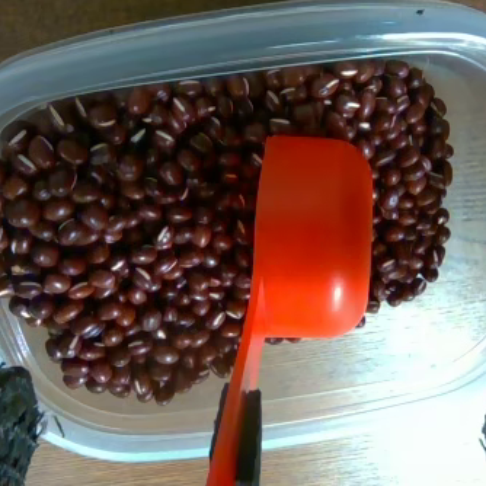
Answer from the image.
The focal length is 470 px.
What's the straight-line gap from fingertip to the scoop near x=310, y=280?
[A] 2.2 inches [B] 1.3 inches
[B] 1.3 inches
Identify whether the container near x=445, y=348 is left or right of the gripper in the image.
[A] left [B] right
[B] right
Moving forward 10 inches along where it's aimed, does the hand stay short of the container near x=445, y=348?
[A] No [B] Yes
[A] No
